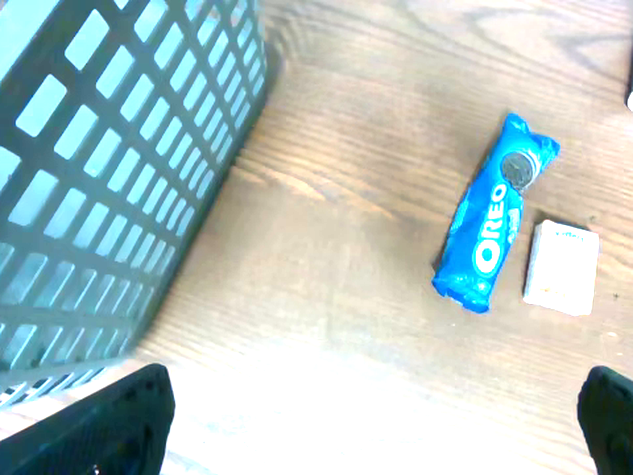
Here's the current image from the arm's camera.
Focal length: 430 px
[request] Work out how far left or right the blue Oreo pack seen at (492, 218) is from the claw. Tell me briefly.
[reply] Approximately 10.7 cm right.
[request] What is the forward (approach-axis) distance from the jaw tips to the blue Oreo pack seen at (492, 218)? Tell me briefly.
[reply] 28.6 cm along the approach axis.
